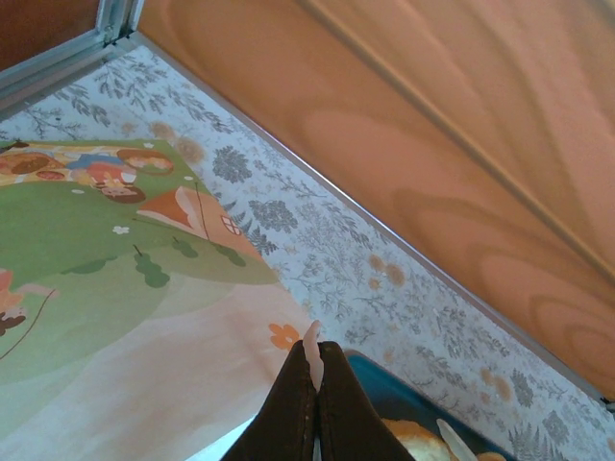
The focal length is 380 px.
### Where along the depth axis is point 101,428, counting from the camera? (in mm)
197 mm

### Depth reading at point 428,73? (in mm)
485 mm

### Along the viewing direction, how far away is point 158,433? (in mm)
205 mm

